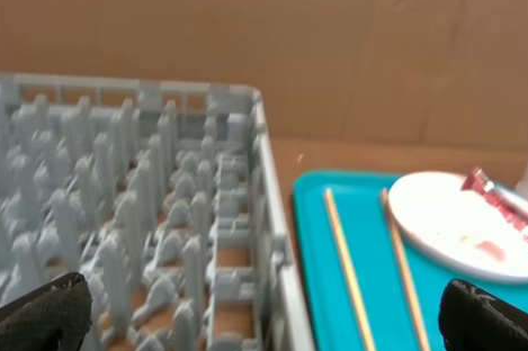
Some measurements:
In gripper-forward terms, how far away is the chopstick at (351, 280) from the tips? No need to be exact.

About 18 centimetres along the axis.

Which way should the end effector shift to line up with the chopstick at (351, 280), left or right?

Right, judging by the image.

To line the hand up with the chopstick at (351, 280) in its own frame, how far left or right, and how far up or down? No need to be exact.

Go 8 centimetres right and 17 centimetres down.

